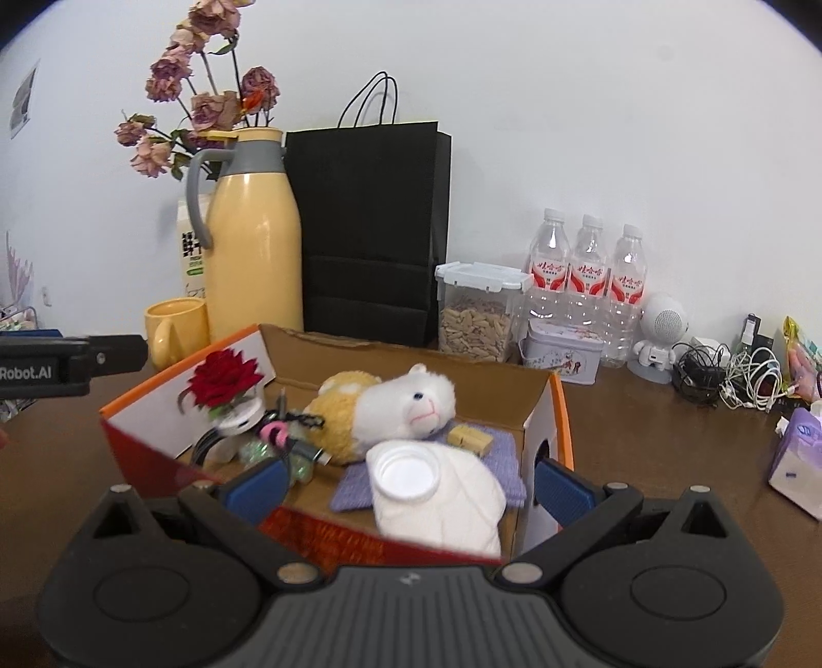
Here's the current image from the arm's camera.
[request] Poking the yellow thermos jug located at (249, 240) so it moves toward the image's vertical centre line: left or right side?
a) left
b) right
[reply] a)
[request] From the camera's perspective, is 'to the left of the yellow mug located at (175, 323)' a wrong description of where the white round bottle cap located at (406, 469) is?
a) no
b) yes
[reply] b)
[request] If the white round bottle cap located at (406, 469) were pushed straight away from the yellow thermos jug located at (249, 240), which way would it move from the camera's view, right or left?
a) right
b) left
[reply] a)
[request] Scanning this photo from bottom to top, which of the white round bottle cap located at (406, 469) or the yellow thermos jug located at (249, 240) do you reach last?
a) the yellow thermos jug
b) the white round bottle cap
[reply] a)
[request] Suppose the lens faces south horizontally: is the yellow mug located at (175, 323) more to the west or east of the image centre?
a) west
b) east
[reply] b)
